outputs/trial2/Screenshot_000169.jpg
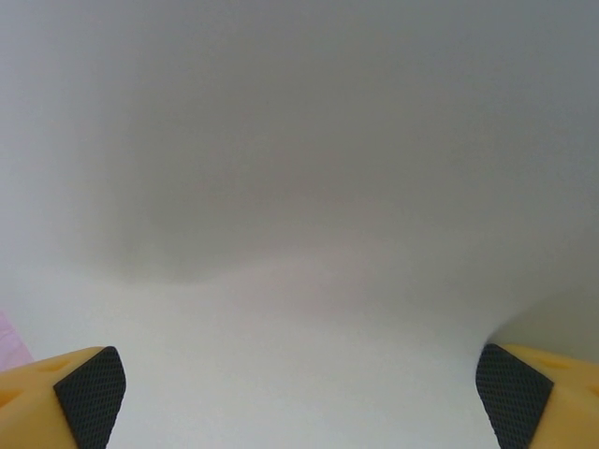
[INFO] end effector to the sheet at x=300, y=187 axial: 0.015 m
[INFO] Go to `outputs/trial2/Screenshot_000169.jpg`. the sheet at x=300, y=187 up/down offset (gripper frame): up: 0.042 m
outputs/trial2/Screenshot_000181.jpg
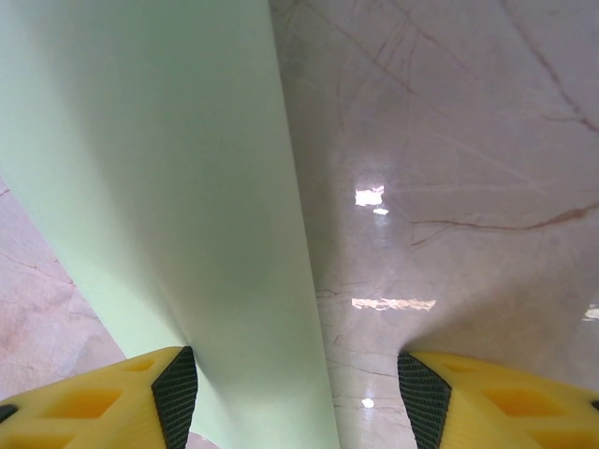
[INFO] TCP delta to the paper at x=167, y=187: left: 0.029 m, up: 0.045 m, forward: 0.007 m
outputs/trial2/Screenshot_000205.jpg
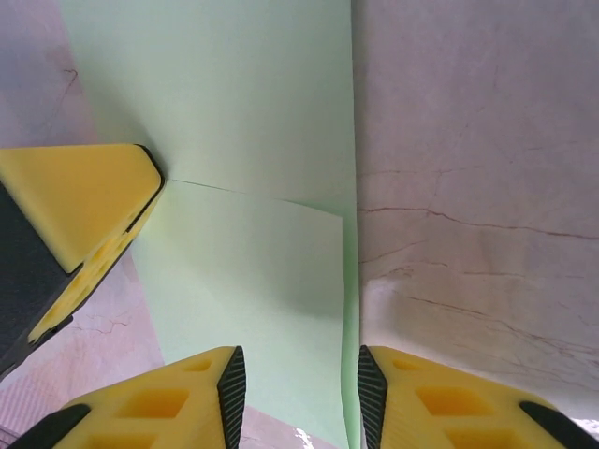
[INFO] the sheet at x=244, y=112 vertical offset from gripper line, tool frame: up: 0.057 m
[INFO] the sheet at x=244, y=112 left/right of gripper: left
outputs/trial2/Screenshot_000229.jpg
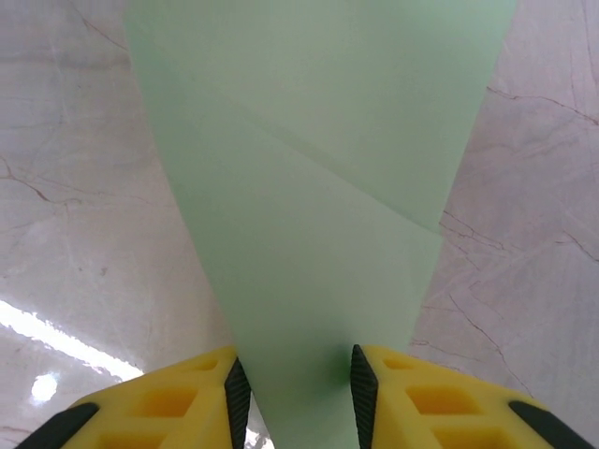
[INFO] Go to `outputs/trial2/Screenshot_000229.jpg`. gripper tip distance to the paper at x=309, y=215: 0.046 m
